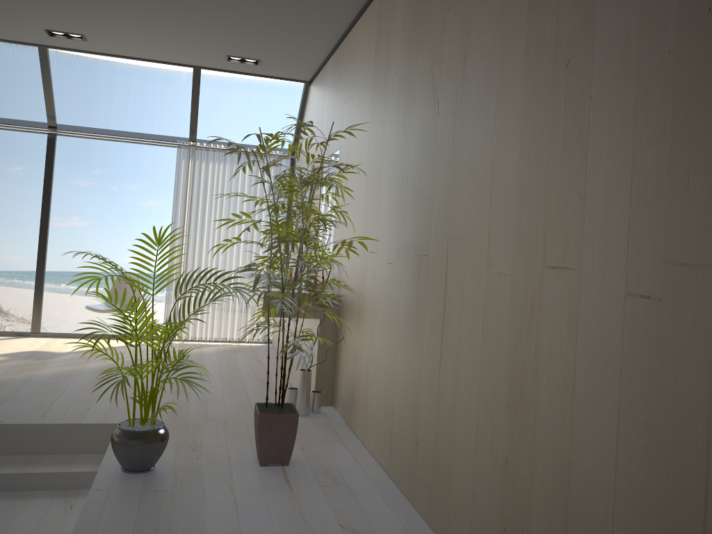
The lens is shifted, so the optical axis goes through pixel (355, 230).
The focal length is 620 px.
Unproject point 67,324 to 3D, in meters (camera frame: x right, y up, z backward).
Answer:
(-7.29, -2.38, -15.54)

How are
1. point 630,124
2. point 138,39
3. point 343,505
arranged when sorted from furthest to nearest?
point 138,39 → point 343,505 → point 630,124

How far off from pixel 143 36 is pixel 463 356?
4.16 m

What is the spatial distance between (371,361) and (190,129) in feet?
12.9

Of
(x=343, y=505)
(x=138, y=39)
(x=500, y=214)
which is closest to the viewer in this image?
(x=500, y=214)

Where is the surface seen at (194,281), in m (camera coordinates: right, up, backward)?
(-0.78, -0.25, -2.97)

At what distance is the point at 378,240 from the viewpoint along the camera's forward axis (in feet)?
11.4

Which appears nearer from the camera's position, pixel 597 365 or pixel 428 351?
pixel 597 365

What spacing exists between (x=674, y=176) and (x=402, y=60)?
7.07 feet

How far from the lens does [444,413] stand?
7.98 ft

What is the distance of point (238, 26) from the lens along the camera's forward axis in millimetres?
4757

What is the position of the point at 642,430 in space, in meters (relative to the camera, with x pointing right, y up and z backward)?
(0.64, -0.45, -1.38)

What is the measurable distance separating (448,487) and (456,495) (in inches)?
2.8

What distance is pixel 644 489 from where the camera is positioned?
1362 millimetres

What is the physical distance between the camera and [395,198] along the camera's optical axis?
3.25 meters

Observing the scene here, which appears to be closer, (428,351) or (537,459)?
(537,459)

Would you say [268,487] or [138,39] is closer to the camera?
[268,487]

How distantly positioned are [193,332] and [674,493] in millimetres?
5714

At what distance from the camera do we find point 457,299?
2.40 metres

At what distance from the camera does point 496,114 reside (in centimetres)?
219

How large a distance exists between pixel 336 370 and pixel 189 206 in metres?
3.01

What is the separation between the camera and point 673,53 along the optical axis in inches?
54.2

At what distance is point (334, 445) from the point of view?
3.43 meters
